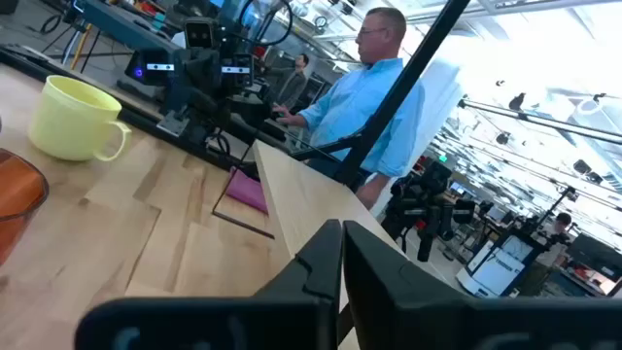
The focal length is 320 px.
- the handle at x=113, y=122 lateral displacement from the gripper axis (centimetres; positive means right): -29.2
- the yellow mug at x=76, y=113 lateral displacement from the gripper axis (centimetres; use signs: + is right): -30.9
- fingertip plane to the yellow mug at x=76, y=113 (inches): 11.7
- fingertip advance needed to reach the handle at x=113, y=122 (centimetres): 34.0
